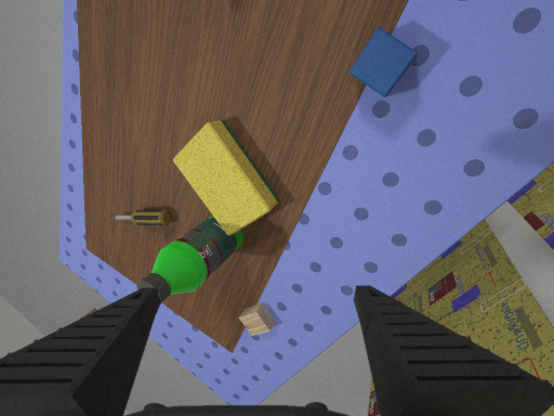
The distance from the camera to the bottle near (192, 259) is 27.6 centimeters.
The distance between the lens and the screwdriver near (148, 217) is 38.3 centimeters.
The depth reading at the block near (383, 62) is 19.4 centimeters.
